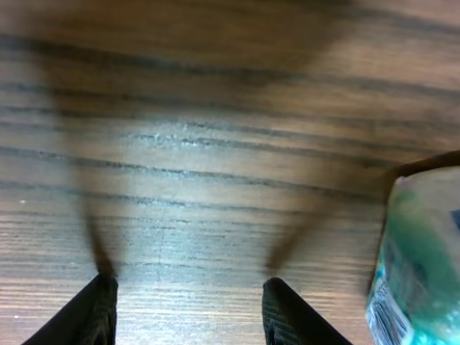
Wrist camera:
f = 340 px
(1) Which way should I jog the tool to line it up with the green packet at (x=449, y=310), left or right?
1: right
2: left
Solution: 1
